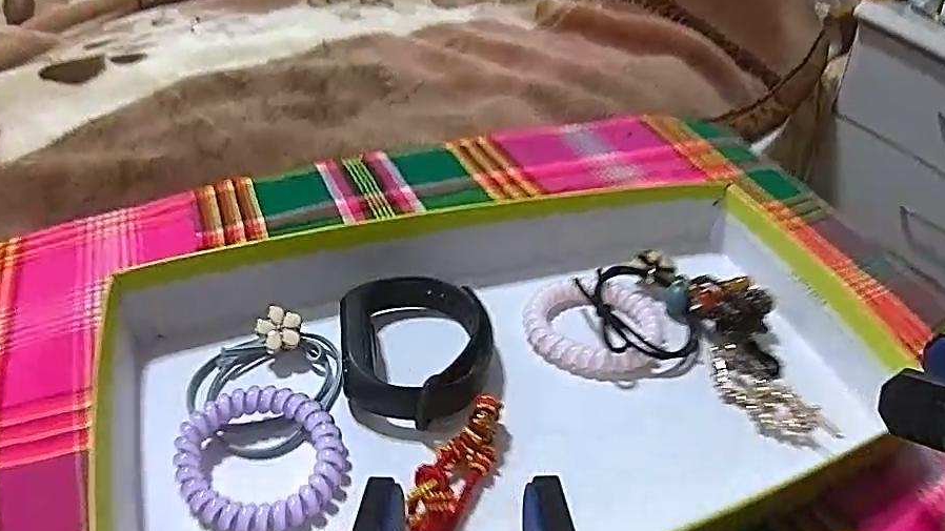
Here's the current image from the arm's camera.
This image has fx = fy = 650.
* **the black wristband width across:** 5.1 centimeters.
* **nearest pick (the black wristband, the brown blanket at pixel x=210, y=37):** The black wristband.
